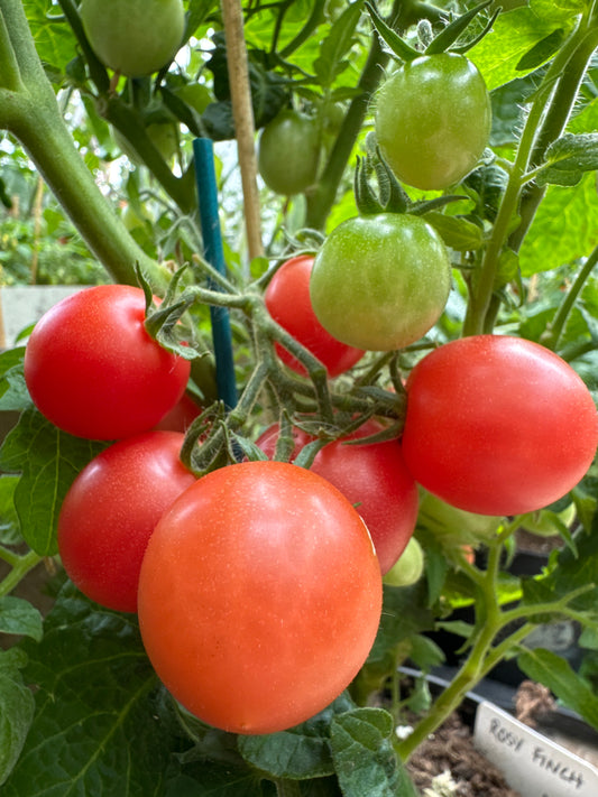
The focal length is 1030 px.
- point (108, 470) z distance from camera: 18.1 cm
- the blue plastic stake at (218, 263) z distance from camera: 22.8 cm
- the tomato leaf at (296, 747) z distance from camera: 19.0 cm
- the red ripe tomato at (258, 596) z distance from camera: 14.6 cm
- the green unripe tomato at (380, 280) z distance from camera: 16.2 cm
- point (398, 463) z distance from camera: 18.9 cm
